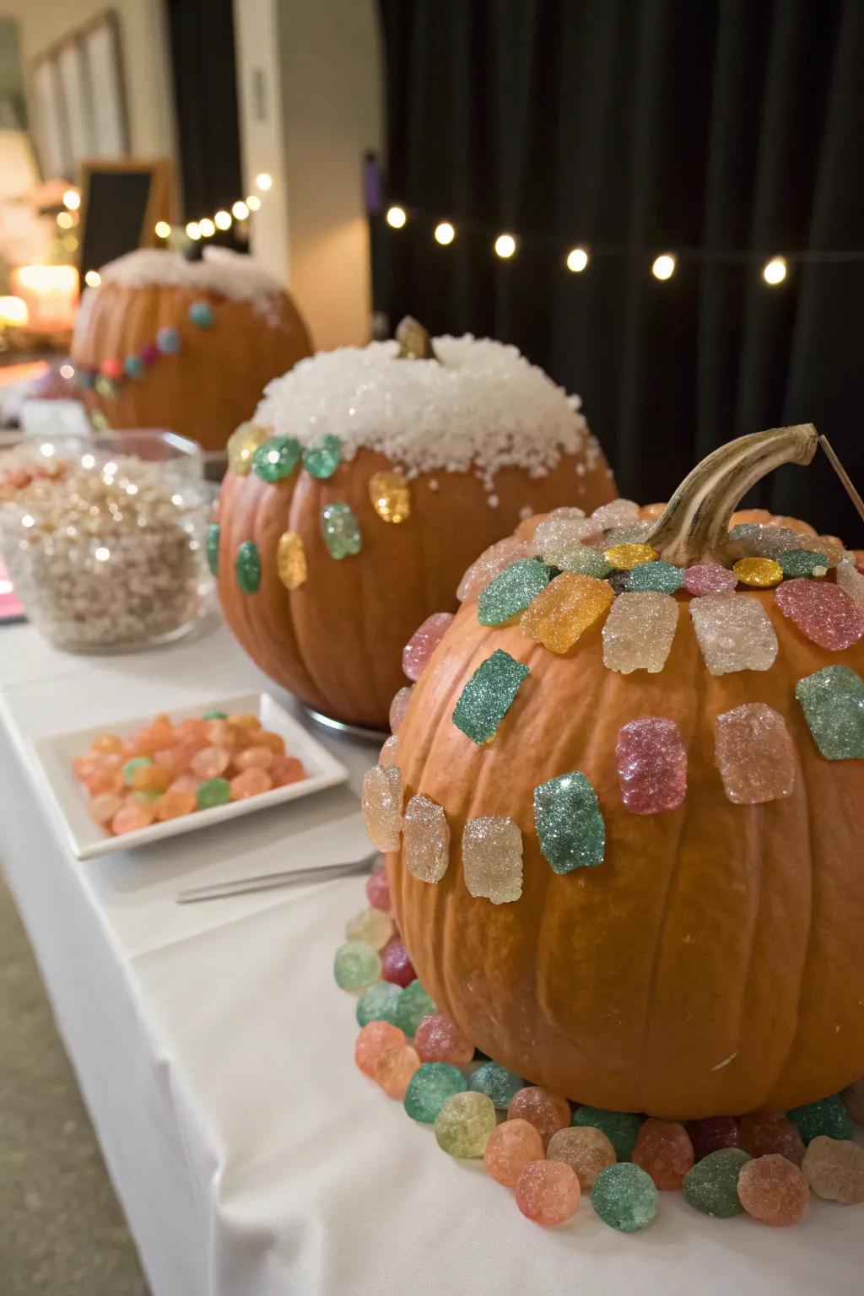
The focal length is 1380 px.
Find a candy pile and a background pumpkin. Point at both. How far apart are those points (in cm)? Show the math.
Candy pile: at (181, 769), depth: about 94.3 cm
Background pumpkin: at (203, 352), depth: about 152.6 cm
Gap across the image: about 41.8 cm
Depth gap = 152.6 - 94.3 = 58.3 cm
Total distance = sqrt(gap across the image^2 + depth gap^2) = sqrt(41.8^2 + 58.3^2) = 71.7 cm
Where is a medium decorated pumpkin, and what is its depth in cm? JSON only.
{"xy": [382, 504], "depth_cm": 92.4}
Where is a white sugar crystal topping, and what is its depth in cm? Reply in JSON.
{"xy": [433, 407], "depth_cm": 91.7}
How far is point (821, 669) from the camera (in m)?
0.660
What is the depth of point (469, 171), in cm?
194.5
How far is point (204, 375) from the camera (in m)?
1.541
